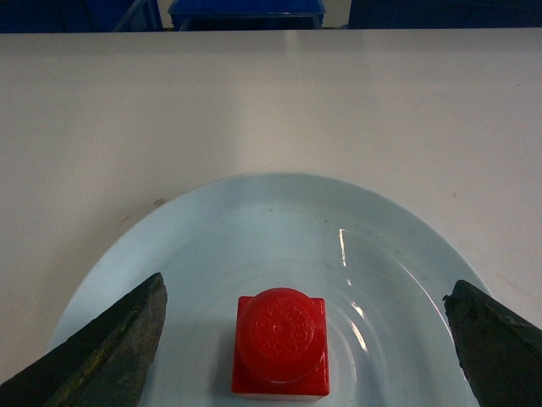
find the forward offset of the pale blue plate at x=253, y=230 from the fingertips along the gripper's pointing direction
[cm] about 6.9 cm
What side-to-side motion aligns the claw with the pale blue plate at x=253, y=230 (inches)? left 0.9 in
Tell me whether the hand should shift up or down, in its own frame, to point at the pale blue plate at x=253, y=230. down
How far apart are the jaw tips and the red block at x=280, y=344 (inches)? about 0.7 in
